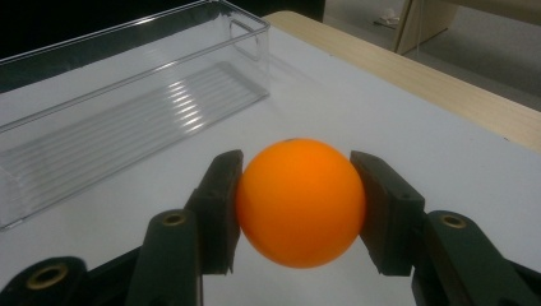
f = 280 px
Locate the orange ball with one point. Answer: (300, 202)
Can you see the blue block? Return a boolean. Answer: False
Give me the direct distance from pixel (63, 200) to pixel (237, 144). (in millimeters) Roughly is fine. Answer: 143
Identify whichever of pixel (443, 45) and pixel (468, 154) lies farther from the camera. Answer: pixel (443, 45)
